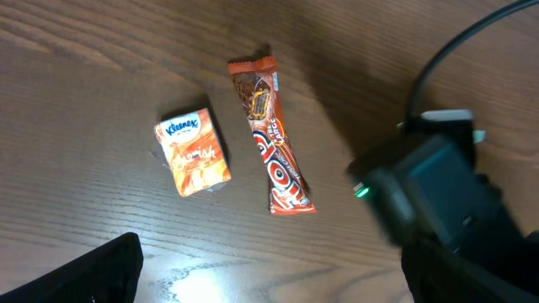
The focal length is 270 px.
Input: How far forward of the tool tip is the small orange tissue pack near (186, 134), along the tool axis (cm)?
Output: The small orange tissue pack near (186, 134) is 16.7 cm ahead.
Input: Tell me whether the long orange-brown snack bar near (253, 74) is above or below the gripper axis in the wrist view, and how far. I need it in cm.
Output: Moving 2.1 cm up aligns it.
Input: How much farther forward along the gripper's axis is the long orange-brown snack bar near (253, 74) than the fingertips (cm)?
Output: Approximately 21.4 cm.
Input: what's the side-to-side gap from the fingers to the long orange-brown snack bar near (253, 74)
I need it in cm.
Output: About 1.8 cm to the left, I think.
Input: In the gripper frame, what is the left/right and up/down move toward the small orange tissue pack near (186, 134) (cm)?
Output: The in-plane displacement from the gripper axis to the small orange tissue pack near (186, 134) amounts to 7.9 cm to the left and 2.6 cm down.
